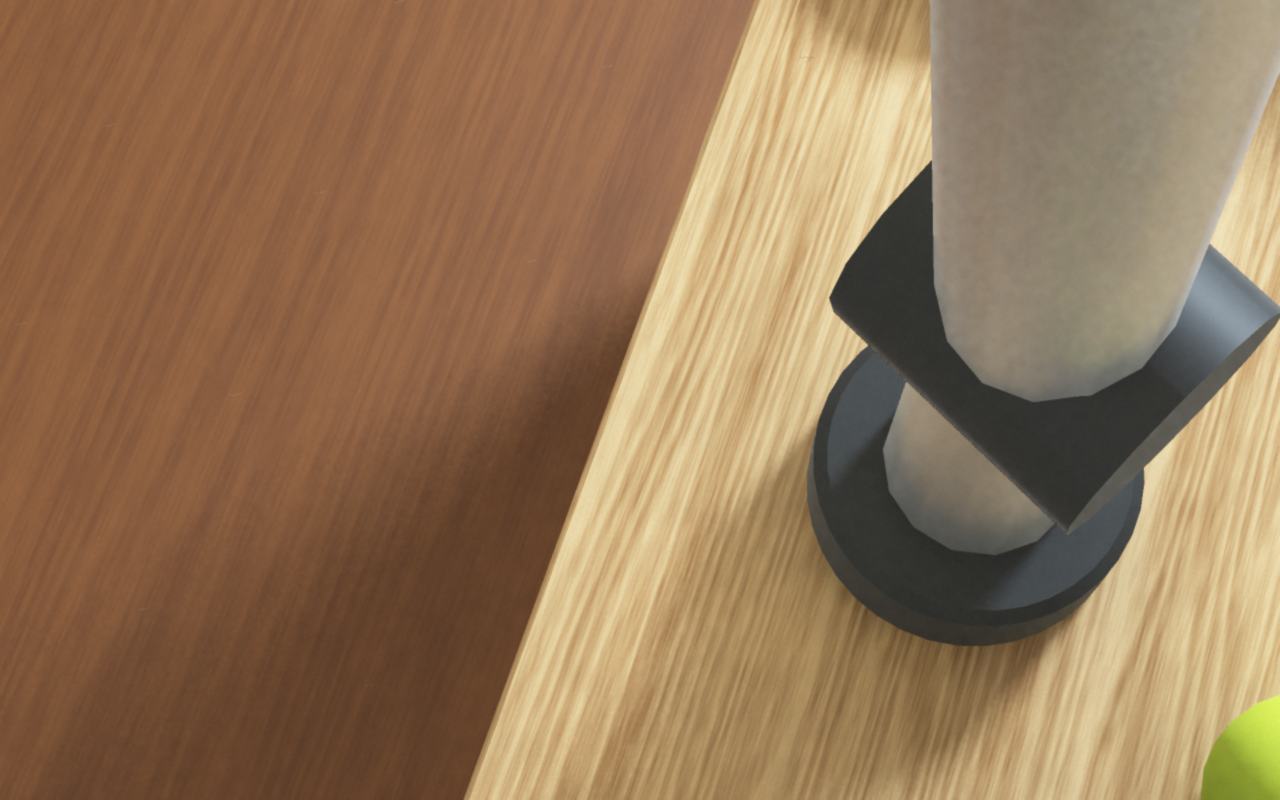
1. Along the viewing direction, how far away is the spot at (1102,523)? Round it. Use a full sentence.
In this image, the depth of the spot at (1102,523) is roughly 75 centimeters.
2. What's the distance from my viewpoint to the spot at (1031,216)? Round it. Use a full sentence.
From the lens, the spot at (1031,216) is about 45 centimeters away.
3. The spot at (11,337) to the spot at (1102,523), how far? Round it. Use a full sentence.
A straight line from the spot at (11,337) to the spot at (1102,523) would be 108 centimeters long.
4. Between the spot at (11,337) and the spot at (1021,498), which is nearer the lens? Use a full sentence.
Of the spot at (1021,498) and the spot at (11,337), the camera is closer to the spot at (1021,498).
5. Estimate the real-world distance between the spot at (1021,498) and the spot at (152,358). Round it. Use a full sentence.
As the crow flies, the spot at (1021,498) to the spot at (152,358) is 107 centimeters.
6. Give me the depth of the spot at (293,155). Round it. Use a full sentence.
By my estimate, the spot at (293,155) is 171 centimeters from the camera.
